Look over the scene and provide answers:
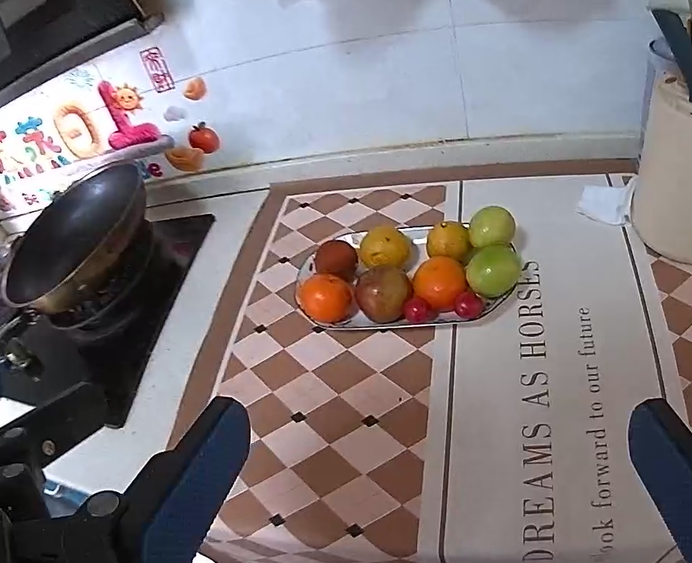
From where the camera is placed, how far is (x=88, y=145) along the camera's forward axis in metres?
0.839

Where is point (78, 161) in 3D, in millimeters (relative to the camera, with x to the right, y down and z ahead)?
(-572, -238, 875)

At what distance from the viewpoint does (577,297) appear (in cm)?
51.0

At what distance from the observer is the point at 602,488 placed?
366 millimetres

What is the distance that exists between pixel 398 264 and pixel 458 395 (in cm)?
17.6

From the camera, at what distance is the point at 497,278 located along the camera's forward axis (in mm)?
492

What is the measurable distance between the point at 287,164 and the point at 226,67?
0.196 metres

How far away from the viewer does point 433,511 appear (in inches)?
16.01

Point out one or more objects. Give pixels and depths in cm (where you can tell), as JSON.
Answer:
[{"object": "crumpled tissue", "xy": [605, 203], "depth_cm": 58.0}, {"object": "oval glass tray", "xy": [496, 308]}]

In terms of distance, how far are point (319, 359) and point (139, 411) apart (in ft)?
0.860

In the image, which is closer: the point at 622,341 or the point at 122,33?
the point at 622,341

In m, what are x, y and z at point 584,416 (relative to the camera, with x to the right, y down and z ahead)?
(0.229, 0.136, 0.418)

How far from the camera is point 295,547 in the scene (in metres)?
0.432

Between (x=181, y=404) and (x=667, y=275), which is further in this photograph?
(x=181, y=404)

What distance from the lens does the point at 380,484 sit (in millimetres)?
441

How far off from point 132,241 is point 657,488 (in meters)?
0.715

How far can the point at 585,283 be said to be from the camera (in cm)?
51.8

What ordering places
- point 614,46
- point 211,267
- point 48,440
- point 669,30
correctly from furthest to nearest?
point 211,267 > point 614,46 > point 669,30 > point 48,440
